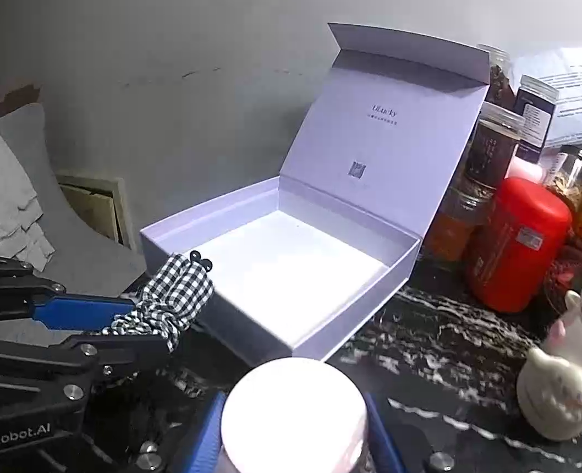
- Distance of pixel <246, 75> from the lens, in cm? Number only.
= 59.4
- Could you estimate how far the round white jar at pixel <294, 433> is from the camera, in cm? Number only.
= 9.3
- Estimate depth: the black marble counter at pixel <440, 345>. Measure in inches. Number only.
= 12.2
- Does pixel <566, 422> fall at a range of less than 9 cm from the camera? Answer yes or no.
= no
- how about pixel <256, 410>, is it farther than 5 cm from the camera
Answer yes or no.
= yes
